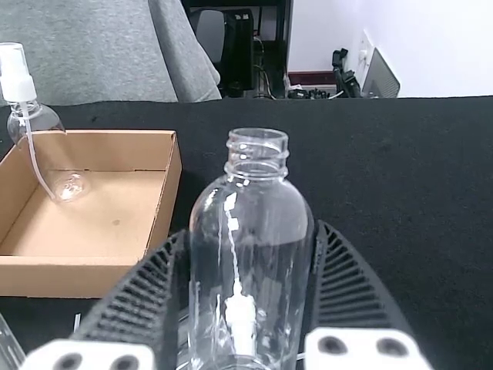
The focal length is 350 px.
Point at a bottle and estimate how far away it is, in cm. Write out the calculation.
Position in the image: (252, 220)
Opposite edges: (190, 248), (311, 249)
Apparent span = √((311 − 190)² + (249 − 248)²) = 121 px
True span ≈ 4.3 cm
Distance from the camera = focal length × true span ÷ apparent span = 350 × 4.3 ÷ 121 = 12.4 cm
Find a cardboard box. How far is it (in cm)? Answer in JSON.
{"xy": [72, 248], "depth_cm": 31.0}
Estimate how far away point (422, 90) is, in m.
0.978
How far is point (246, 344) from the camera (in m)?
0.120
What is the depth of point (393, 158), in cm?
37.5
